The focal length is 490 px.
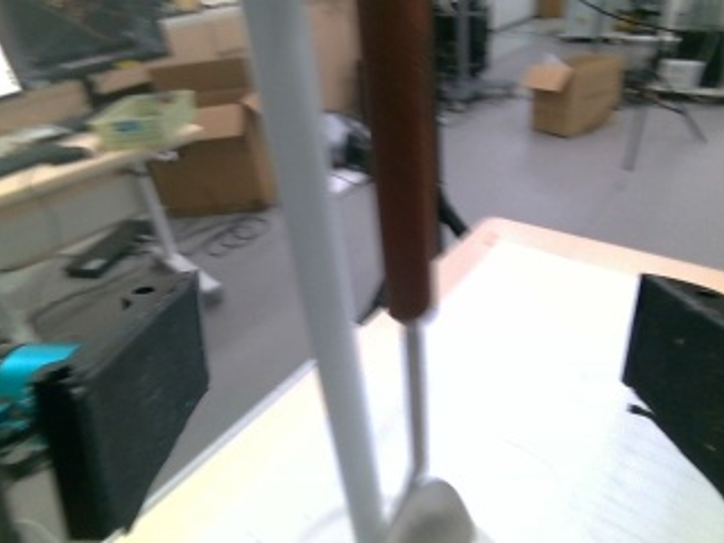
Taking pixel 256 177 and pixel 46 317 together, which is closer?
pixel 46 317

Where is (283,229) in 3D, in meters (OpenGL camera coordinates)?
(-0.353, 0.190, -2.240)

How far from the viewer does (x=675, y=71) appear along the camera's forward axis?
3.00m

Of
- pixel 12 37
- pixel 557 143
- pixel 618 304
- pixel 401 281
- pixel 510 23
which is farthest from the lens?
pixel 510 23

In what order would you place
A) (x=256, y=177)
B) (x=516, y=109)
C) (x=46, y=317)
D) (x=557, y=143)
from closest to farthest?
(x=46, y=317)
(x=256, y=177)
(x=557, y=143)
(x=516, y=109)

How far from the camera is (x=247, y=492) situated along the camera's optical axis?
45.5 centimetres

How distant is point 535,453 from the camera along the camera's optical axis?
1.486 feet

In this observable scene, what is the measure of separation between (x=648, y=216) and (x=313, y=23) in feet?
7.32

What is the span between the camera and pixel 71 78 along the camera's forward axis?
153.7 centimetres

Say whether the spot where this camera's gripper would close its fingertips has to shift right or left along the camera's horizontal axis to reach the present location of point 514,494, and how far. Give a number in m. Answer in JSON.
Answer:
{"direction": "right", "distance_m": 0.122}

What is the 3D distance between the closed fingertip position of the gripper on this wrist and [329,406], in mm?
107

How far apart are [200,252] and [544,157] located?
180.4 centimetres

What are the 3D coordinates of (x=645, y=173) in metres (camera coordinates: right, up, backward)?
(1.348, 0.467, -2.303)

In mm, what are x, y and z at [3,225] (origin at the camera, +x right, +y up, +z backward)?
(-1162, 150, -1593)

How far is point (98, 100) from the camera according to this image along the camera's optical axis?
5.722 ft

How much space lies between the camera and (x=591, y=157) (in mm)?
2537

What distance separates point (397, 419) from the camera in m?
0.50

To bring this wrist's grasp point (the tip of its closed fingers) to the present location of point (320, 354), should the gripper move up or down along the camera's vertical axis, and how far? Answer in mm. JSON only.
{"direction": "down", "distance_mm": 25}

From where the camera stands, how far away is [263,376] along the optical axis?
148.9 cm

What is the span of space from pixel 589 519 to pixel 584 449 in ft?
0.22

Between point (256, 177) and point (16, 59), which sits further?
point (256, 177)

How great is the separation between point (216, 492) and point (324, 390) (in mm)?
326

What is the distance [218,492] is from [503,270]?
0.46 metres

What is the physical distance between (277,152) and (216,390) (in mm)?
1422

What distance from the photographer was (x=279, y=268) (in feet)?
6.48

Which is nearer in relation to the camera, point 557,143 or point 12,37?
point 12,37

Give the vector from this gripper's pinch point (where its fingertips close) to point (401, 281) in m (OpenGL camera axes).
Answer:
(0.002, 0.004, -0.044)
